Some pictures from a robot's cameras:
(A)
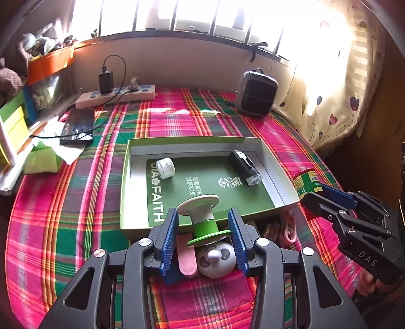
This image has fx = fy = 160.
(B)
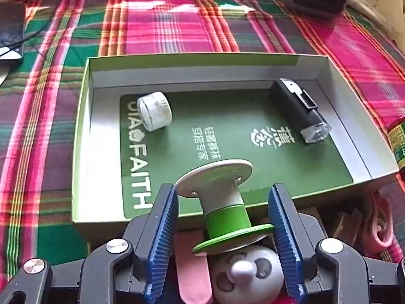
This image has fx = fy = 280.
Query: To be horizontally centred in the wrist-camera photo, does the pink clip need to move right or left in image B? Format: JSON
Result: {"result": "left"}
